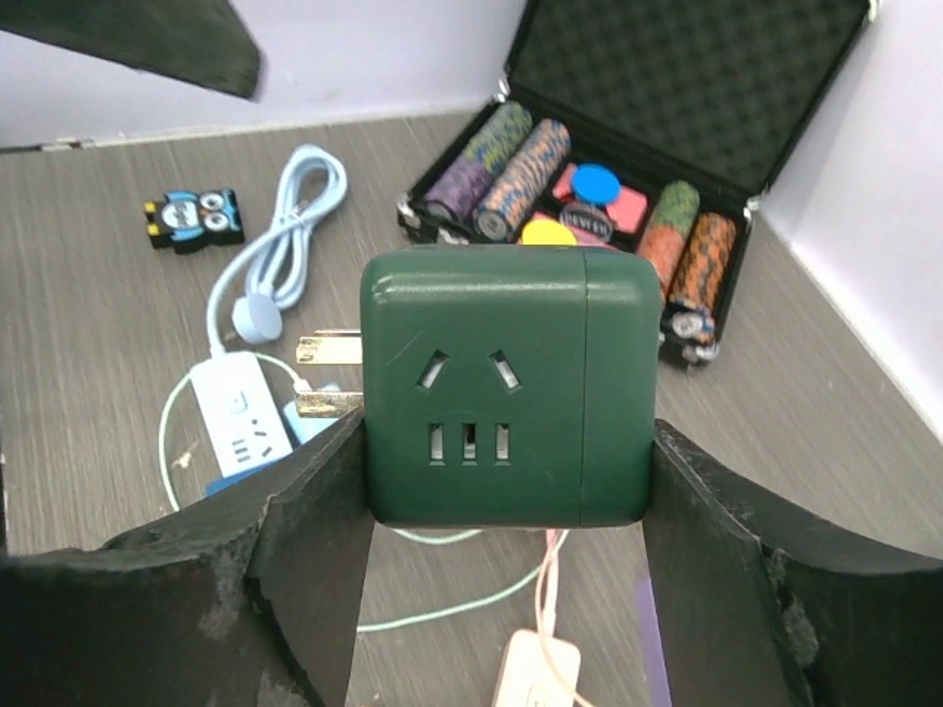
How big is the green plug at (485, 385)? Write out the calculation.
True span ~ 5.5 cm
Opposite edges: (364, 385), (654, 385)
Span in the image = 654 - 364 = 290 px
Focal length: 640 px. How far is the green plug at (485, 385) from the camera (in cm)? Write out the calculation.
Distance from the camera = focal length * true span / span in the image = 640 * 5.5 / 290 = 12.1 cm
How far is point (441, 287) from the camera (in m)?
0.12
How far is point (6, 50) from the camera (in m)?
0.53
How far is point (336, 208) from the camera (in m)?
0.57
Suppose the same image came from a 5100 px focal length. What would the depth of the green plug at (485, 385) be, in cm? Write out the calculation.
Distance from the camera = focal length * true span / span in the image = 5100 * 5.5 / 290 = 96.7 cm
